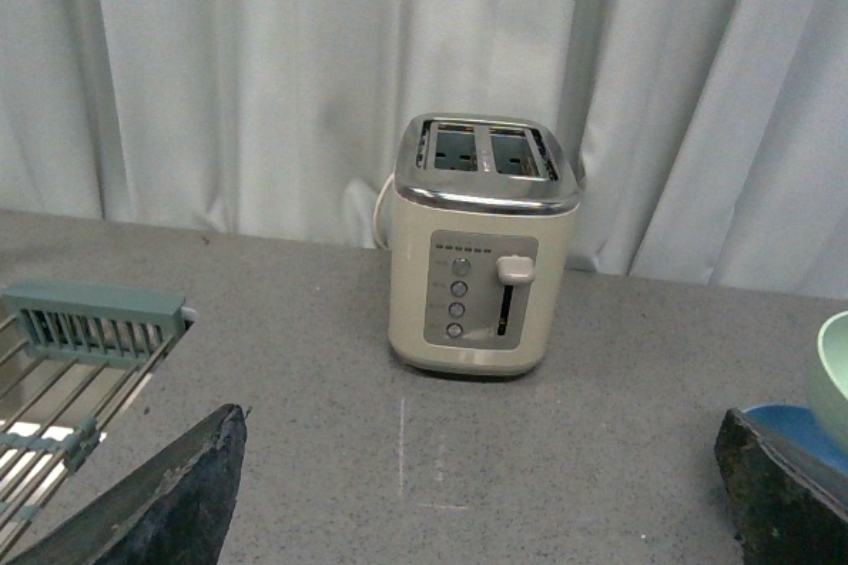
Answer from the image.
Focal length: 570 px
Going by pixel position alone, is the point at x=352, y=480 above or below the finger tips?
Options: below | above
below
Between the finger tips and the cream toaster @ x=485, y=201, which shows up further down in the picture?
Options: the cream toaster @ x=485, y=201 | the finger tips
the finger tips
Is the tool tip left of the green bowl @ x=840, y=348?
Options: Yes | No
Yes
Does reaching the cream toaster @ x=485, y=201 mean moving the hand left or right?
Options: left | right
right
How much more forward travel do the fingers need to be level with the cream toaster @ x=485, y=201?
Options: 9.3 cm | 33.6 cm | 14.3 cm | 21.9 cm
33.6 cm
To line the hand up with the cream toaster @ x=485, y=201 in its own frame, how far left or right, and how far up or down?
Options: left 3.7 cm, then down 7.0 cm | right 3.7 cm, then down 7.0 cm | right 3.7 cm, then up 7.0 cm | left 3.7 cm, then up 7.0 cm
right 3.7 cm, then down 7.0 cm
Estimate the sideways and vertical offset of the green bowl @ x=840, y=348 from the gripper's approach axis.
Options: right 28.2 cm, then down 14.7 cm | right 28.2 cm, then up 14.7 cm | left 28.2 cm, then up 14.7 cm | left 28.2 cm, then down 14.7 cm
right 28.2 cm, then down 14.7 cm
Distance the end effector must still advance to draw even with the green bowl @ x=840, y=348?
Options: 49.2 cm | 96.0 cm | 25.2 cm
25.2 cm
